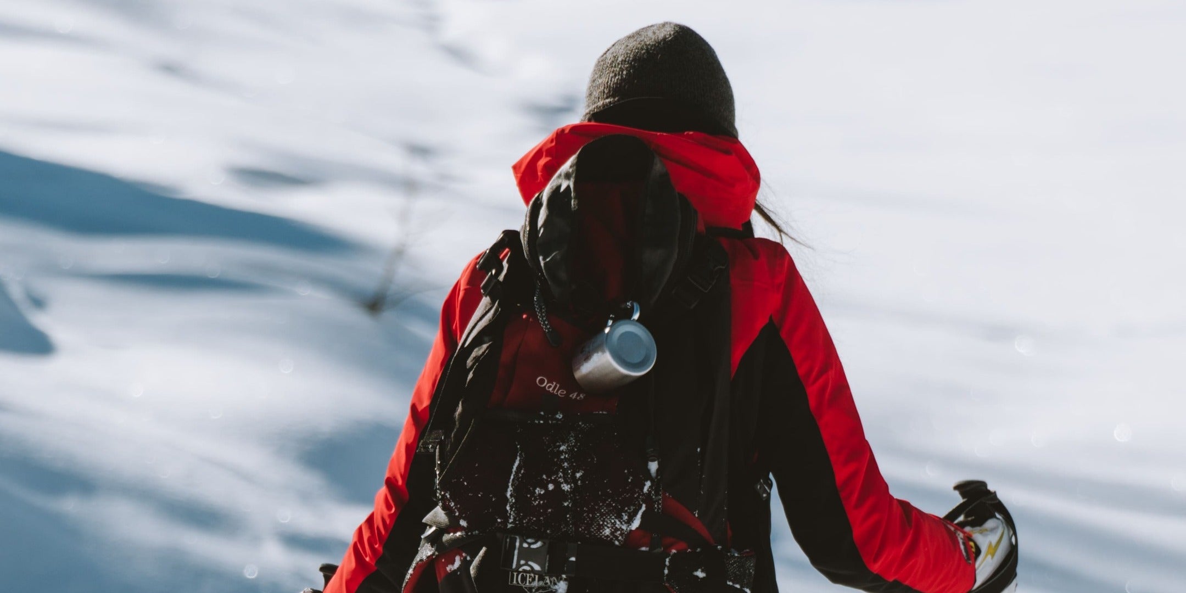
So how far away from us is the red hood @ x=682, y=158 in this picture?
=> around 150 cm
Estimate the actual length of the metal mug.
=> around 10 cm
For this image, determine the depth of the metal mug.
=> around 131 cm
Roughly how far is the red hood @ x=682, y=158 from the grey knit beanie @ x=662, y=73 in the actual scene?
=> around 20 cm
